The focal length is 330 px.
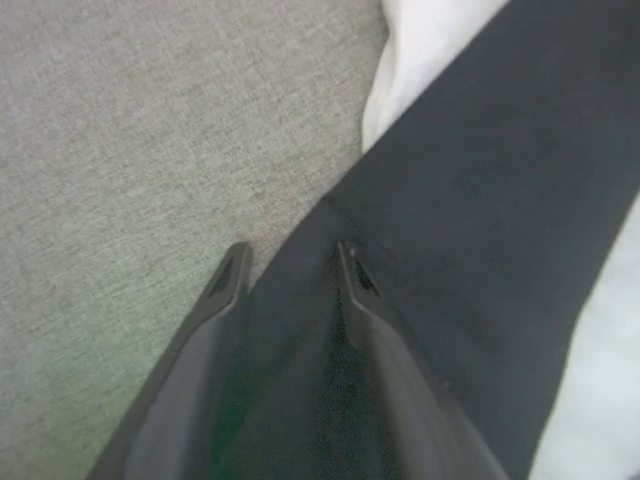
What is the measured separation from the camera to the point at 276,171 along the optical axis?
10.0 centimetres

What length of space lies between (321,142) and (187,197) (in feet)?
0.15

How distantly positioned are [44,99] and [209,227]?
71mm

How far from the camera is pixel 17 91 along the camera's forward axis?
0.10 m

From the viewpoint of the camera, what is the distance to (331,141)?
10.2 centimetres

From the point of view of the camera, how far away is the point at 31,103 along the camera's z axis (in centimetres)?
9.5

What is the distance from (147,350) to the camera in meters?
0.10

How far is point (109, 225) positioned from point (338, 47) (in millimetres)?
91

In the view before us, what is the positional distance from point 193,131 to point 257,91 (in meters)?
0.02

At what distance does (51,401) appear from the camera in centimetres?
9.4

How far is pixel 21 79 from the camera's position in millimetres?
95

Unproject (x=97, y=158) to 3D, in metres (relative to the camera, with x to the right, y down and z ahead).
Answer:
(-0.071, -0.026, 0.097)

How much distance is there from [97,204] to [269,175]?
2.19 inches

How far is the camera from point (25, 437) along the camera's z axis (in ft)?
0.31

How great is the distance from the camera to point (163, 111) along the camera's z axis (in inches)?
3.87

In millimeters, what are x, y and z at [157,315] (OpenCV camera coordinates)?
(-50, 23, 97)

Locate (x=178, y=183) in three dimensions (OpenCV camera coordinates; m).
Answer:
(-0.044, -0.018, 0.098)
